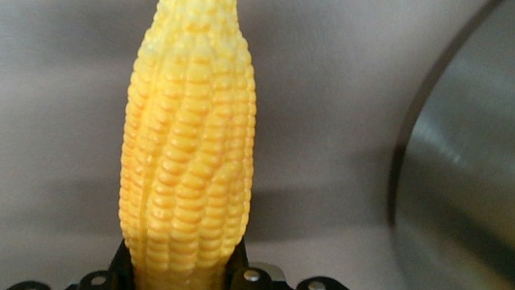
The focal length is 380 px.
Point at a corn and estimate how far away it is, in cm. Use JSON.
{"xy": [189, 131], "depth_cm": 10.8}
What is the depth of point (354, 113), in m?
0.161
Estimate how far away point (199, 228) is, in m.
0.115
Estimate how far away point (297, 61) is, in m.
0.156
